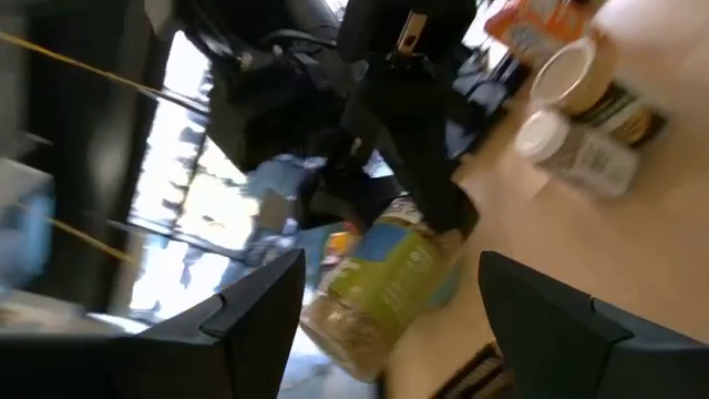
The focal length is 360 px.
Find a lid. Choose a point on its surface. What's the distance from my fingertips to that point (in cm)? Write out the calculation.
Where the fingertips would meet: pixel (391, 265), depth ≈ 11.0 cm
Lid: pixel (543, 134), depth ≈ 30.2 cm
Forward = object depth − fingertip depth = 30.2 − 11.0 = 19.2 cm
Right of the fingertips ≈ 14.7 cm
Down from the fingertips ≈ -7.7 cm
Total distance = √(forward² + right² + down²) = √(19.2² + 14.7² + (-7.7)²) = 25.4 cm
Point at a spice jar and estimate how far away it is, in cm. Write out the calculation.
Pixel: (569, 149)
Opposite edges: (520, 127), (631, 178)
Size in the image = √((631 − 520)² + (178 − 127)²) = 122 px
True size ≈ 10.9 cm
Depth = focal length × true size / size in the image = 360 × 10.9 / 122 = 32.2 cm
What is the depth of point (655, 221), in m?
0.298
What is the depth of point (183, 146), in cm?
337.2
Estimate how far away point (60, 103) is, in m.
2.943
